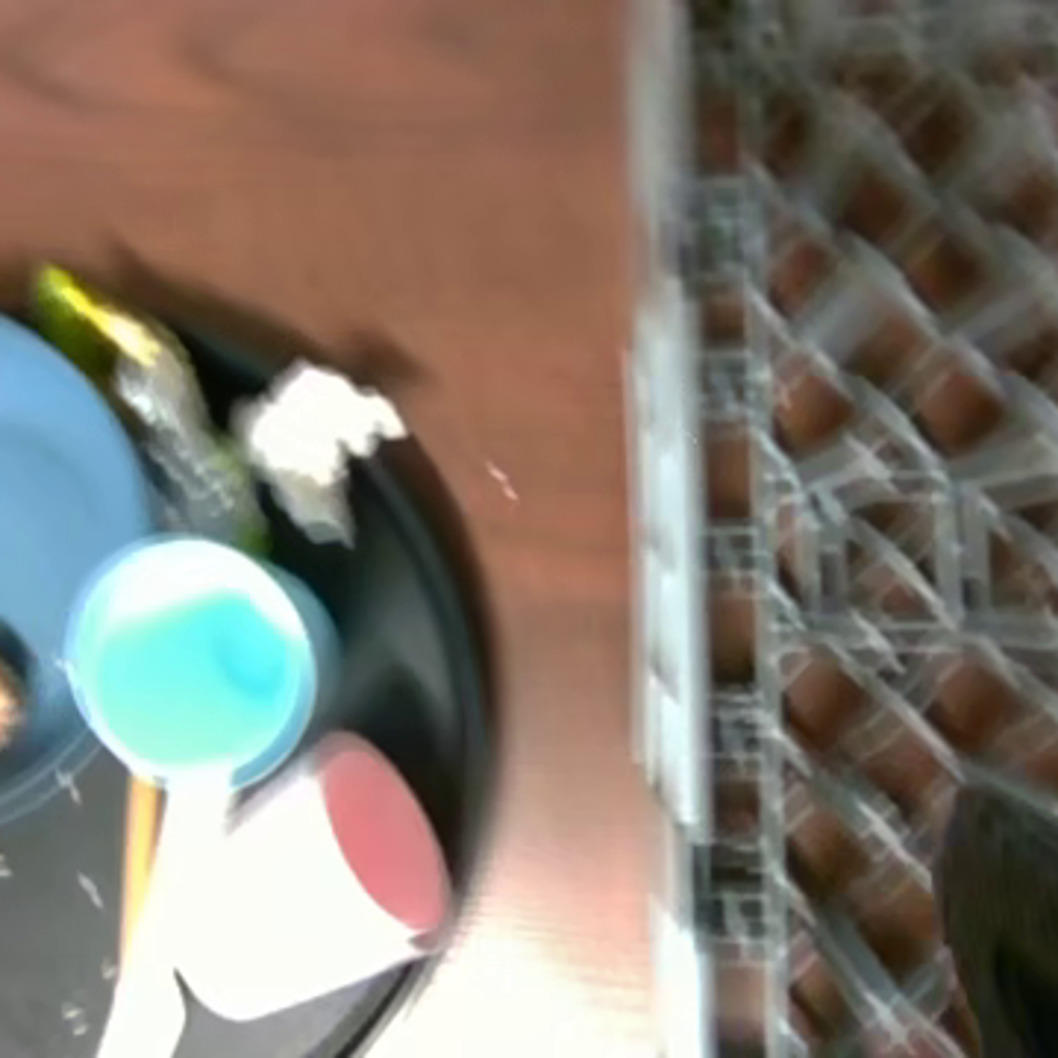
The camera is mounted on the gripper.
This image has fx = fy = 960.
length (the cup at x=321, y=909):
10.2 centimetres
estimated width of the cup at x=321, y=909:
7.2 centimetres
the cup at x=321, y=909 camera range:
31.1 centimetres
